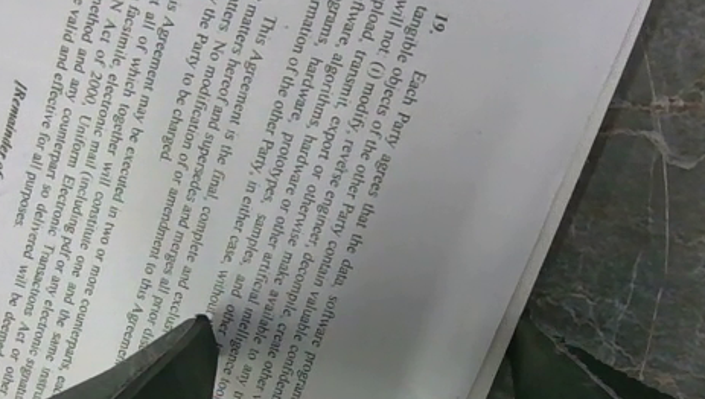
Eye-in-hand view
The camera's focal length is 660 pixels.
### I'd like the distance from the camera to the spot at (242,218). A rough figure will do. Tell me briefly.
Maybe 0.16m.

### What's the camera depth reading for the spot at (526,210)? A rough figure will do. Tell me briefly.
Around 0.15m.

### How far apart, point to point, are the spot at (67,316) and the spot at (526,210)? A rough figure will do. Tell me briefly.
~0.11m

### distance camera the spot at (37,332)
A rough figure will do. Tell me briefly.
Roughly 0.16m from the viewpoint.

### How far does the spot at (221,284) lie from the point of view of this shot? A rough figure will do. Tell me briefly.
Approximately 0.16m.

### Taking 0.1m as the threshold, is the spot at (67,316) beyond it from the camera? (yes/no)
Yes.

### The spot at (305,17) is how far from the camera? A rough figure will do. Tell me briefly.
About 0.15m from the camera.

### How much distance lies between the spot at (221,284) and the spot at (399,210), point to point? A rough figure will do. Tell me briefly.
Close to 0.05m.

